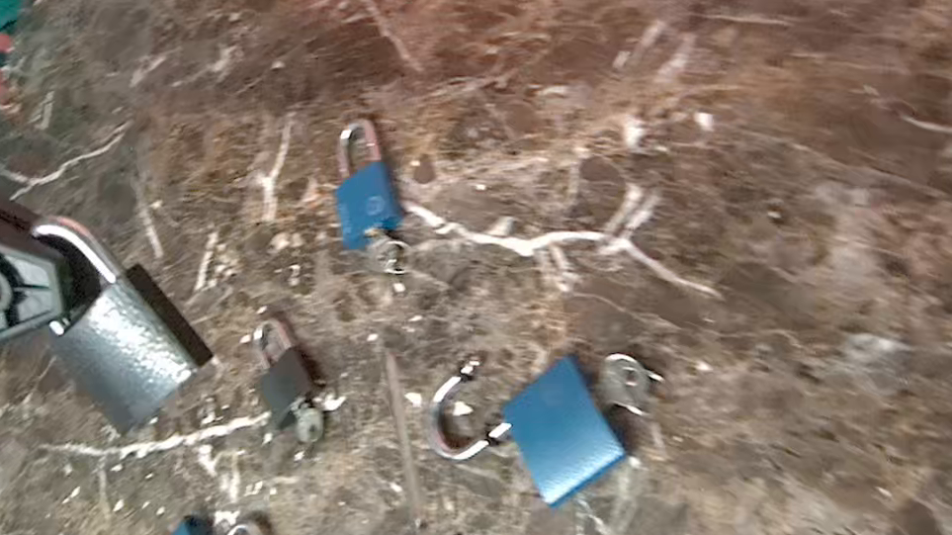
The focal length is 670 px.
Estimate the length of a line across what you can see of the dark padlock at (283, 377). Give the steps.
Actual span: about 7.8 cm
Endpoints: (262, 323), (310, 444)
Span in the image = sqrt((310 - 262)^2 + (444 - 323)^2) = 130 px
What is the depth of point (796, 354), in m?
0.24
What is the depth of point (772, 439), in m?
0.24
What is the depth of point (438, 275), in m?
0.34
